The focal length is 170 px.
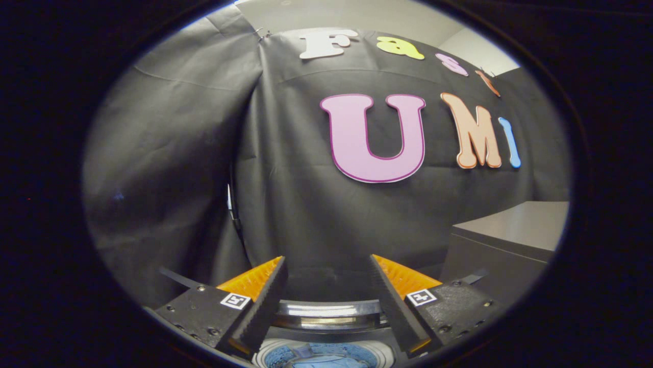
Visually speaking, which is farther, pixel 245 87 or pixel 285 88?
pixel 285 88

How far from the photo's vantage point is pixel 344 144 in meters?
0.442

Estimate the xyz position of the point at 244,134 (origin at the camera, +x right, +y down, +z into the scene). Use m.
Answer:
(-0.237, -0.176, 0.393)

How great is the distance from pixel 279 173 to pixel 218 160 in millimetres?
177

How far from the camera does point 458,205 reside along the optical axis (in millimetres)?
421

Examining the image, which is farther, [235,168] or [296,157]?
[296,157]

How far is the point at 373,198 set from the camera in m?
0.446

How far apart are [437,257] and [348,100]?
63.4 centimetres

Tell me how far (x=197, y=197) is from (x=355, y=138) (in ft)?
1.412

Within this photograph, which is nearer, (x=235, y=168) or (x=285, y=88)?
(x=235, y=168)

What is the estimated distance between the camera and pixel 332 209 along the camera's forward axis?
0.454 metres

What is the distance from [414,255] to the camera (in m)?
0.439

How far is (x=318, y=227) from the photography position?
458mm

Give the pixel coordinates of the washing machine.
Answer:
(326, 313)

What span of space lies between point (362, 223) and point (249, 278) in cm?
38.7

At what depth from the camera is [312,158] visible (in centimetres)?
45.2

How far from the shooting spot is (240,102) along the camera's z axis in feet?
1.173

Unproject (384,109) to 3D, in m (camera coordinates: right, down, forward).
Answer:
(0.158, -0.274, 0.418)
